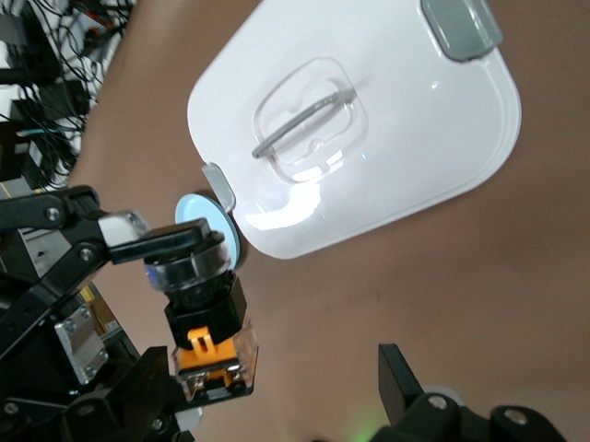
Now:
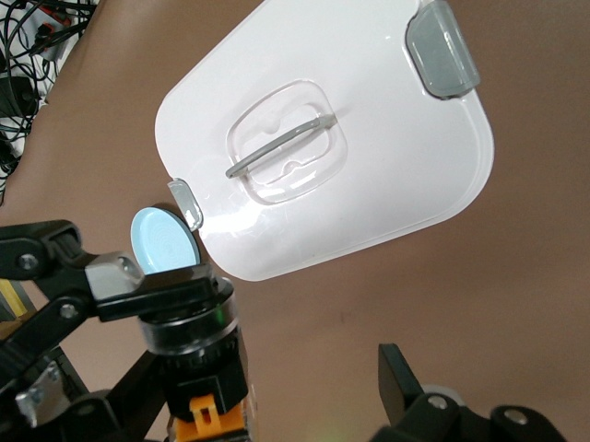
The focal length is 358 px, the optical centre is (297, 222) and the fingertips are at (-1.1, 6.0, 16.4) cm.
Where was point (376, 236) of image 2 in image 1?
[400, 208]
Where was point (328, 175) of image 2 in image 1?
[351, 150]
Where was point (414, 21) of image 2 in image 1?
out of view
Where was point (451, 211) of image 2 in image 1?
[476, 179]
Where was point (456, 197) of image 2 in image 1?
[481, 164]
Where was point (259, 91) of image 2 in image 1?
[280, 71]
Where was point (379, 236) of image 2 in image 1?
[403, 208]
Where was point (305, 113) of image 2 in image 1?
[325, 89]
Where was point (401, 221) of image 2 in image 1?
[425, 192]
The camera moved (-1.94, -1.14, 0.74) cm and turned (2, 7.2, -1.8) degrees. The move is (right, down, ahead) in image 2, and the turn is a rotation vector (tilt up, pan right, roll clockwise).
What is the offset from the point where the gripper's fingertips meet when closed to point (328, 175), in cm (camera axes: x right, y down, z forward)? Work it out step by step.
Same point in image 1: (351, 150)
Lens distortion: small
With the camera's turn undone = (351, 150) rotated by (-2, -7.2, 1.8) degrees = (307, 165)
Parallax in x = 307 - 328 = -21 px
Pixels from centre = 307 - 297 = 10 px
Depth = (focal length * move right - pixels from centre * move ahead) / parallax = (358 * (-1.94) - 10 * 0.74) / (-21) = (-694.52 - 7.4) / (-21) = -701.92 / (-21) = 33.4 cm
Right of the camera = (x - centre x) * depth / focal length = (328 - 297) * 33.4 / 358 = 2.9 cm
Down from the camera = (y - centre y) * depth / focal length = (175 - 222) * 33.4 / 358 = -4.4 cm
From the fingertips = (right, down, depth) - fingertips = (2.9, -4.4, 33.4) - (-1.1, 6.0, 16.4) = (4.0, -10.4, 17.0) cm
Between the fingers? no
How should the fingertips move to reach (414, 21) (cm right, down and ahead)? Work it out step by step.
Same point in image 1: out of view, so can't triangulate
Depth by eye: about 25.8 cm
Right of the camera: about 8.6 cm
Down from the camera: about -14.7 cm
From the fingertips = (right, down, depth) - fingertips = (8.6, -14.7, 25.8) - (-1.1, 6.0, 16.4) = (9.7, -20.7, 9.4) cm
Between the fingers? no
